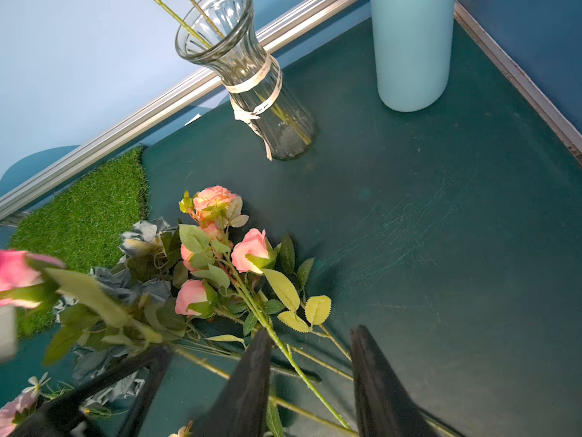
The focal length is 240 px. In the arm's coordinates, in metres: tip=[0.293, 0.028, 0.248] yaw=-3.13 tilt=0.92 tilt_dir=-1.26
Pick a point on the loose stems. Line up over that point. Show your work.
Loose stems: at (299, 369)
Going straight down, the gripper lands at: (381, 329)
Error right in the image ≈ -0.107 m
Error up in the image ≈ -0.046 m
Image right, in the arm's axes = (cos(yaw), sin(yaw)) = (cos(-3.13), sin(-3.13)) = (-1.000, -0.012)
Image up, in the arm's axes = (-sin(yaw), cos(yaw)) = (0.012, -1.000)
Move = error right · image right + error up · image up = -0.107 · (-1.000, -0.012) + (-0.046) · (0.012, -1.000) = (0.106, 0.047) m
Goal = tip + move = (0.293, 0.028) + (0.106, 0.047) = (0.399, 0.075) m
Length of the move = √(0.106² + 0.047²) = 0.116 m
Lined up already (within 0.02 m)? 0.116 ≥ 0.02, so no
